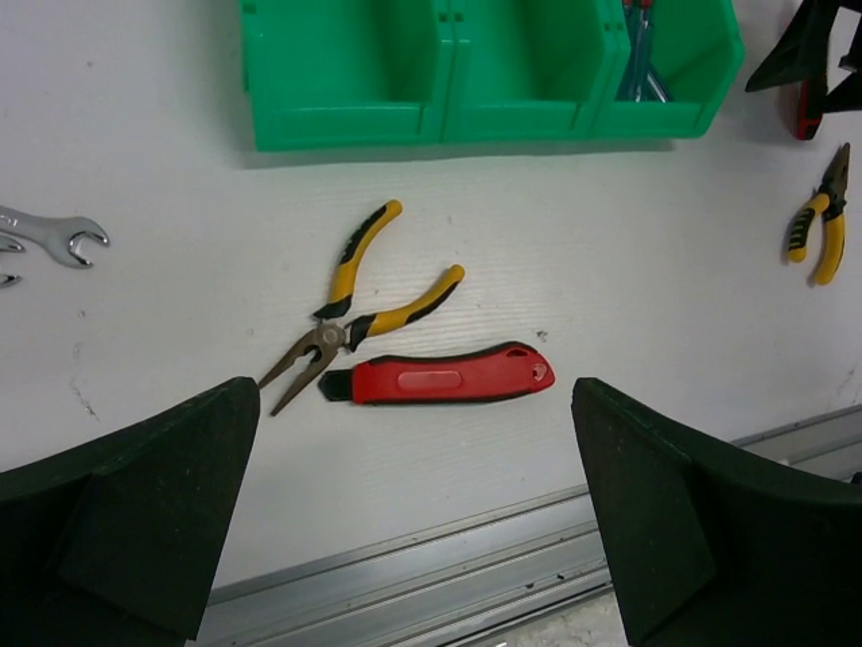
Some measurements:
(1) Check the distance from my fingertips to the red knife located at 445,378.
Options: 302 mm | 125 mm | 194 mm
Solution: 194 mm
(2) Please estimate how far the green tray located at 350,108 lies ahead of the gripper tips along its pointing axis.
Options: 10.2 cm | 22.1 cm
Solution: 22.1 cm
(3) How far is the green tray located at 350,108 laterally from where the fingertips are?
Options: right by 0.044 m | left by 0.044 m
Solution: left by 0.044 m
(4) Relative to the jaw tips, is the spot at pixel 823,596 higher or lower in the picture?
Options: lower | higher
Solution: lower
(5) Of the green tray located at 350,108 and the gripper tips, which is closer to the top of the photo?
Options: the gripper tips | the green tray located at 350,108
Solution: the green tray located at 350,108
